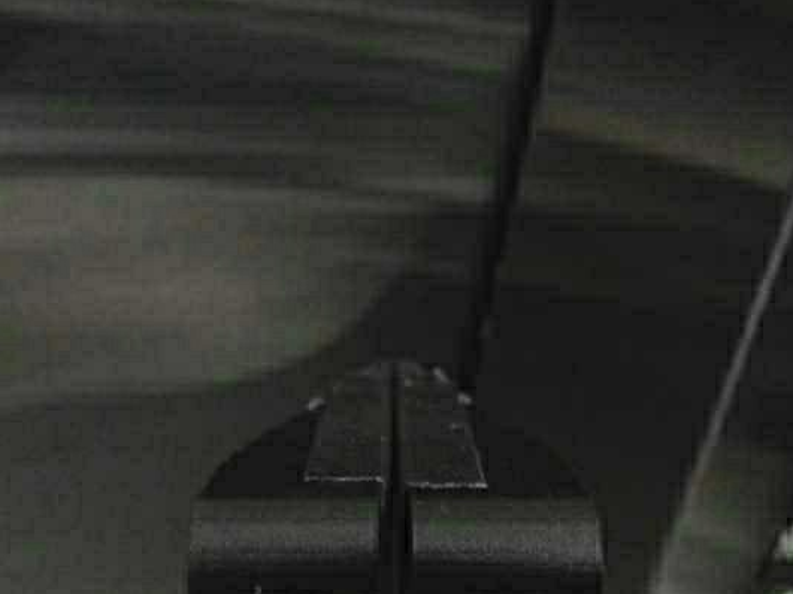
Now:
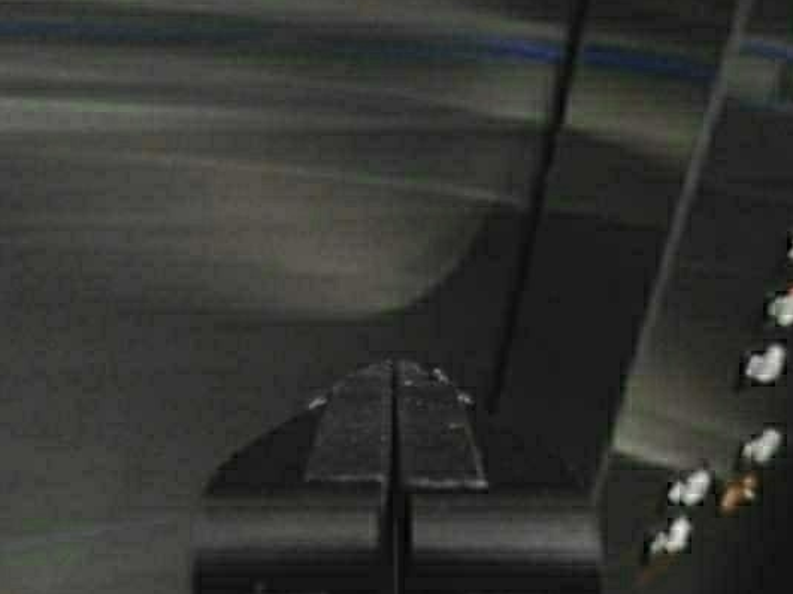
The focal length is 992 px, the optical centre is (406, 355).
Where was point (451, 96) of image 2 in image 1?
[309, 239]
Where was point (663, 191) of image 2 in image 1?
[670, 383]
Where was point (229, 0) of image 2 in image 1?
out of view
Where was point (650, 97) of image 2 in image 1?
[645, 232]
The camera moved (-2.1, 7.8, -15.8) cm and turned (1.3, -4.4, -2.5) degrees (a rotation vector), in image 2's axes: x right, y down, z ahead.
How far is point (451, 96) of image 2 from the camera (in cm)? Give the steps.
Same point in image 1: (309, 239)
Lens distortion: small
Corrected for the turn = (309, 239) rotated by (-1.3, 4.4, 2.5) degrees = (390, 260)
Disparity in y = 260 - 96 = 164 px
Pixels from centre = 260 - 355 = -95 px
Depth = (focal length * move down - pixels from centre * move ahead) / disparity = (992 * 7.8 - (-95) * (-15.8)) / 164 = (7737.6 - 1501) / 164 = 6236.6 / 164 = 38.0 cm
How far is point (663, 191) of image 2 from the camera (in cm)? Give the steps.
Same point in image 1: (670, 383)
Lens distortion: small
Corrected for the turn = (670, 383) rotated by (-1.3, 4.4, 2.5) degrees = (752, 420)
Disparity in y = 420 - 191 = 229 px
Pixels from centre = 420 - 355 = 65 px
Depth = (focal length * move down - pixels from centre * move ahead) / disparity = (992 * 7.8 - 65 * (-15.8)) / 229 = (7737.6 - (-1027)) / 229 = 8764.6 / 229 = 38.3 cm
